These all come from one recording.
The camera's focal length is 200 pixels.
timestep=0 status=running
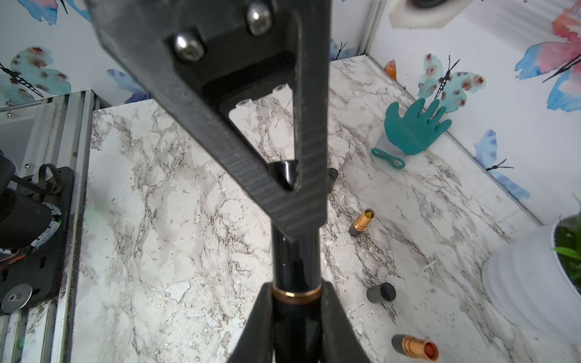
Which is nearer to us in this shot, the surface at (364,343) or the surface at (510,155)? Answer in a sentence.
Comparing the surface at (364,343) with the surface at (510,155), the nearer to the camera is the surface at (364,343).
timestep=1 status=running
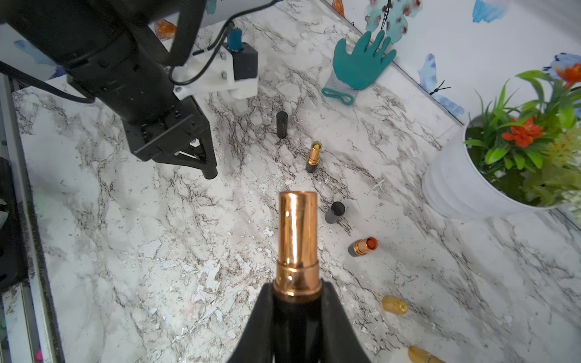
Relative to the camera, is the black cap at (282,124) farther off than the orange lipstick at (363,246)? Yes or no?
yes
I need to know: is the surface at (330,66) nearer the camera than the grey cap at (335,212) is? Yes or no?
no
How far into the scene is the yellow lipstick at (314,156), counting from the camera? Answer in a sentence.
The yellow lipstick at (314,156) has a depth from the camera of 0.30 m.
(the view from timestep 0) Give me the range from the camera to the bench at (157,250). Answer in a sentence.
Looking through the camera, the bench at (157,250) is about 0.29 m away.
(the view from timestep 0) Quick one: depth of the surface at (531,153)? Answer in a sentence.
The surface at (531,153) lies at roughly 0.37 m from the camera.
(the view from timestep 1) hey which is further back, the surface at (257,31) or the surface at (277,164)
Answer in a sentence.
When the surface at (257,31) and the surface at (277,164) are compared by camera distance, the farther is the surface at (257,31).
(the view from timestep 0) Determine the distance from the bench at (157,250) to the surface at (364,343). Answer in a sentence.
The distance separating the bench at (157,250) and the surface at (364,343) is roughly 0.30 m.
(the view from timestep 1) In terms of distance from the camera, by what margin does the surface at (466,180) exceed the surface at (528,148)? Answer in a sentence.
The offset in depth of the surface at (466,180) relative to the surface at (528,148) is 0.04 m.
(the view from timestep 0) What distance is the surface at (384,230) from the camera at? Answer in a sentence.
The surface at (384,230) lies at roughly 0.33 m from the camera.
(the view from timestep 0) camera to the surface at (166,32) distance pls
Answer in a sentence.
From the lens, the surface at (166,32) is about 0.05 m away.
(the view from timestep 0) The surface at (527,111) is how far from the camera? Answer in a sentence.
As far as I can tell, the surface at (527,111) is 0.36 m from the camera.
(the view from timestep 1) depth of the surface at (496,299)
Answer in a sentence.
The distance from the camera to the surface at (496,299) is 0.29 m.
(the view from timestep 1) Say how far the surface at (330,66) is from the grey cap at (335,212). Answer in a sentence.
Taking depth into account, the surface at (330,66) and the grey cap at (335,212) are 0.33 m apart.
